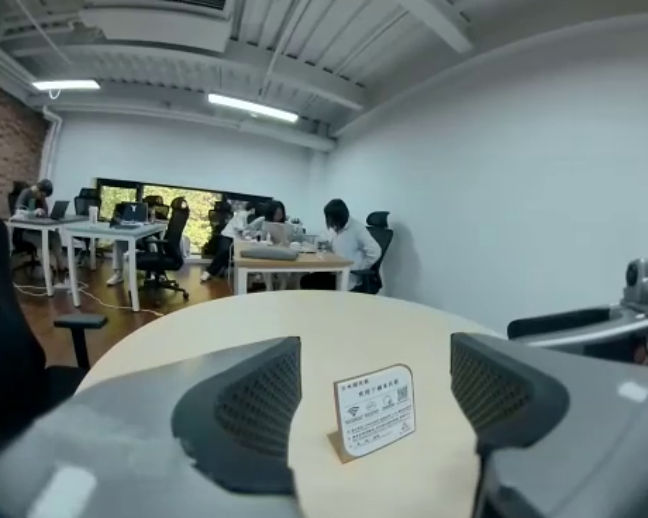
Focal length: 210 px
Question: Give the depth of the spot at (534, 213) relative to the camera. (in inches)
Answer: Around 34.9 inches.

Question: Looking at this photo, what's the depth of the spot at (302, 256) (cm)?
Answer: 155.8 centimeters.

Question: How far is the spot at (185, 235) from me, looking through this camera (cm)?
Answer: It's about 376.3 centimeters away.

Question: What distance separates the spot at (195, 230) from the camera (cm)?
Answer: The depth is 383.1 centimeters.

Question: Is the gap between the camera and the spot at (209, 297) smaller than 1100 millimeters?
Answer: no

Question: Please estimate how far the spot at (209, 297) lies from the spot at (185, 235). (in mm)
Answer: My estimate is 1988 millimeters.

